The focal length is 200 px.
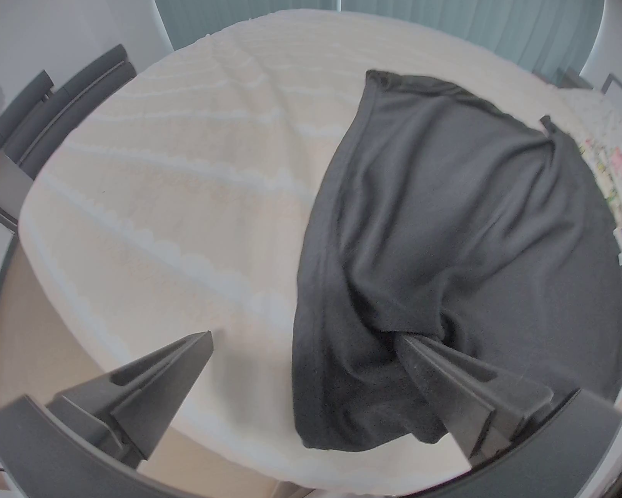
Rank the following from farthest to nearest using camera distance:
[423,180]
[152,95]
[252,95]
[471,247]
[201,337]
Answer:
1. [152,95]
2. [252,95]
3. [423,180]
4. [471,247]
5. [201,337]

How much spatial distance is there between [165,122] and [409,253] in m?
0.299

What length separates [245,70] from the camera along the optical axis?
226 mm

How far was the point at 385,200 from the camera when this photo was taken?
125 millimetres

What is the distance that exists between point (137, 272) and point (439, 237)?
210mm

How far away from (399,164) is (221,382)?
0.607 ft

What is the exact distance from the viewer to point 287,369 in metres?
0.095

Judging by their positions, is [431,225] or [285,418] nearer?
[285,418]

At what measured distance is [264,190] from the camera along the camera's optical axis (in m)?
0.138

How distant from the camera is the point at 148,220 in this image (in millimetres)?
130

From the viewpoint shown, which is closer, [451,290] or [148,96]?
[451,290]

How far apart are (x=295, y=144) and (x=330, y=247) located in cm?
9.9

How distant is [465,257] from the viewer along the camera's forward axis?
112mm

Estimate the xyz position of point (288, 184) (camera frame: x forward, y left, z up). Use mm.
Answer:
(139, 16, 47)

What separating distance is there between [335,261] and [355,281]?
0.016 meters

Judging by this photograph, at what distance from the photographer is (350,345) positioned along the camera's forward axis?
0.095 meters

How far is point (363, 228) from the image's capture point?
0.396ft

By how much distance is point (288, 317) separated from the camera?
0.106 meters

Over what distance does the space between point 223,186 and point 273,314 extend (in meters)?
0.102

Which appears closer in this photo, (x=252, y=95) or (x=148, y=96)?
(x=252, y=95)

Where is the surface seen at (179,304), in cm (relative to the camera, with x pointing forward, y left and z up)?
(10.7, 8.0, -3.5)

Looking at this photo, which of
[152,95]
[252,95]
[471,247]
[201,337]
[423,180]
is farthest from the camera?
[152,95]

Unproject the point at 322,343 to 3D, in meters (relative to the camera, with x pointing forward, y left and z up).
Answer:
(0.097, -0.006, -0.048)
